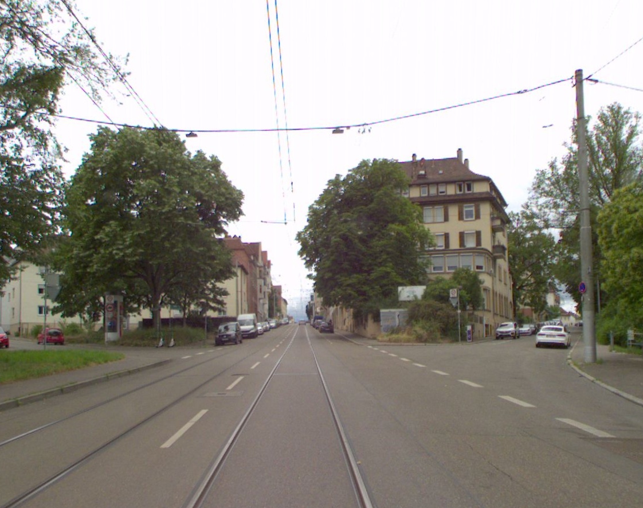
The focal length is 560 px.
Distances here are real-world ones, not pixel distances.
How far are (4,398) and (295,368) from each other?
9215 mm

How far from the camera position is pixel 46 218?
724 inches

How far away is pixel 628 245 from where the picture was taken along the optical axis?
70.6 feet

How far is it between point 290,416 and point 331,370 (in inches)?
332

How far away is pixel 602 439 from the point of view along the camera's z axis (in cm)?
758

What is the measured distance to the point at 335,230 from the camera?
53.1 meters

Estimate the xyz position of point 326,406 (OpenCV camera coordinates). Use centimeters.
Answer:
(8, 271, 973)

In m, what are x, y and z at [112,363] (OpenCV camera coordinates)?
(-7.91, 4.10, 20.38)

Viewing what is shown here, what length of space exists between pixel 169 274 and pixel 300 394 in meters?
36.7

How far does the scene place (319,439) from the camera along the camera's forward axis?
7.03 m

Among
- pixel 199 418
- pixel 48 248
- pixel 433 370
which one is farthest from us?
pixel 48 248

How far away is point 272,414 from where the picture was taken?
893 cm

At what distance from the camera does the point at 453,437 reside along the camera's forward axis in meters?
7.29

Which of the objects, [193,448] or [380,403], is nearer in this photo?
[193,448]

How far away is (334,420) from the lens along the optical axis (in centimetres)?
850

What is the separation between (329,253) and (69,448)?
154 ft

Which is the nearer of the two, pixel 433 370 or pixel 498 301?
pixel 433 370

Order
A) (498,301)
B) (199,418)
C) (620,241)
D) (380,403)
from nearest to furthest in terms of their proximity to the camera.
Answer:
(199,418), (380,403), (620,241), (498,301)

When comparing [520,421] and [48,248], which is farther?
[48,248]

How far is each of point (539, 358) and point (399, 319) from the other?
2219 cm

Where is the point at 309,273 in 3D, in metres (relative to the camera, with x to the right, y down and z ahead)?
(-1.45, 2.26, 59.96)

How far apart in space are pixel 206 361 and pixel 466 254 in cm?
4538

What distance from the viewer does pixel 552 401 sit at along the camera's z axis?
1117 centimetres
